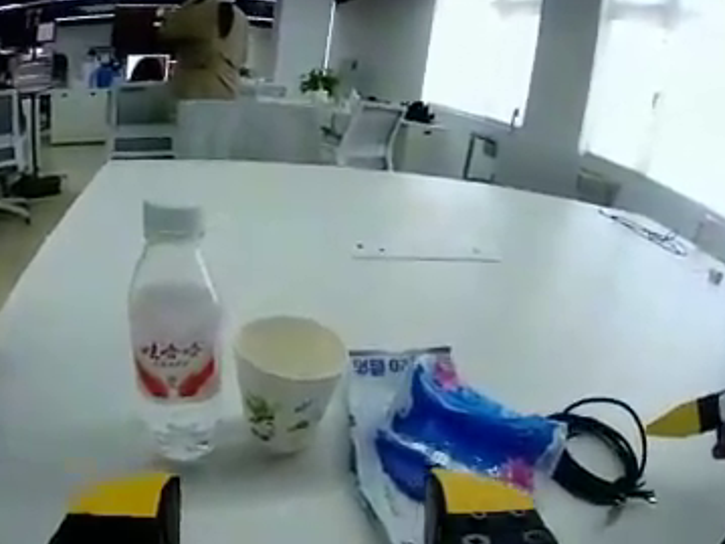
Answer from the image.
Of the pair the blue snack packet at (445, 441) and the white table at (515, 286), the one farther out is the white table.
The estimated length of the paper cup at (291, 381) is 4 in.
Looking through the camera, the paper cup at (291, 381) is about 10 in away.
